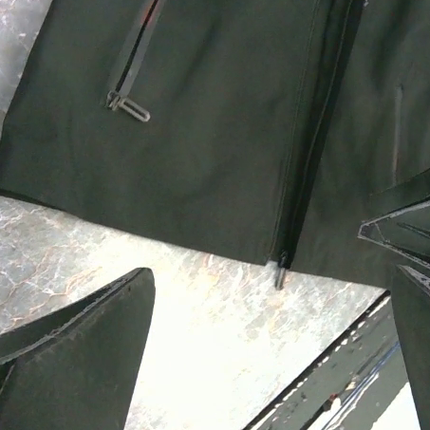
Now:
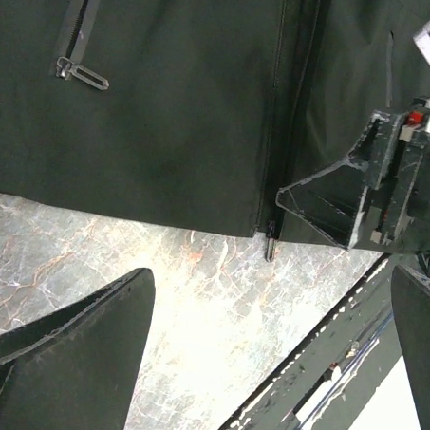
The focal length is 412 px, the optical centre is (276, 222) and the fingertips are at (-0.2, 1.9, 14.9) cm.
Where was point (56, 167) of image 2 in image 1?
[98, 187]
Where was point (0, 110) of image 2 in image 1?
[56, 132]
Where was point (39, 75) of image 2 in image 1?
[91, 104]
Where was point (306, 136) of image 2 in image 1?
[319, 173]
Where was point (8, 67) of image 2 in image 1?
[66, 96]
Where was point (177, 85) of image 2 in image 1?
[209, 122]
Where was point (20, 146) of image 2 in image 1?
[69, 166]
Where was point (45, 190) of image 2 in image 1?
[85, 206]
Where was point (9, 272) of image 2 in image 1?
[44, 280]
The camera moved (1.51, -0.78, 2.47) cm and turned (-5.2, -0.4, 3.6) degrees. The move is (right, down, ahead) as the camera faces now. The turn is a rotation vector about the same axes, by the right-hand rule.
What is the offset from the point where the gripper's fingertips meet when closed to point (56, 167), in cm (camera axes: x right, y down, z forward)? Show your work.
Match in image 1: (98, 187)
Lens distortion: small
Corrected for the turn = (98, 187) rotated by (5.2, 0.4, -3.6) degrees = (96, 160)
Parallax in x = 96 - 56 = 40 px
Pixels from centre = 96 - 276 = -180 px
Depth = (focal length × move right - pixels from centre × move ahead) / parallax = (412 × 1.51 - (-180) × 2.47) / 40 = (622.12 - (-444.6)) / 40 = 1066.72 / 40 = 26.7 cm
Right of the camera = (x - centre x) × depth / focal length = (56 - 276) × 26.7 / 412 = -14.3 cm
Down from the camera = (y - centre y) × depth / focal length = (167 - 222) × 26.7 / 412 = -3.6 cm
From the fingertips = (right, down, depth) - fingertips = (-14.3, -3.6, 26.7) - (-0.2, 1.9, 14.9) = (-14.1, -5.5, 11.8) cm
Would closing now pinch that exact spot? no
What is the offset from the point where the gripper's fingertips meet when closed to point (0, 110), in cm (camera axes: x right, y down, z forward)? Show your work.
Match in image 1: (56, 132)
Lens distortion: small
Corrected for the turn = (56, 132) rotated by (5.2, 0.4, -3.6) degrees = (48, 107)
Parallax in x = 48 - 0 = 48 px
Pixels from centre = 48 - 276 = -228 px
Depth = (focal length × move right - pixels from centre × move ahead) / parallax = (412 × 1.51 - (-228) × 2.47) / 48 = (622.12 - (-563.16)) / 48 = 1185.28 / 48 = 24.7 cm
Right of the camera ≈ -16.8 cm
Down from the camera ≈ -6.8 cm
From the fingertips = (right, down, depth) - fingertips = (-16.8, -6.8, 24.7) - (-0.2, 1.9, 14.9) = (-16.6, -8.7, 9.8) cm
Would closing now pinch that exact spot? no
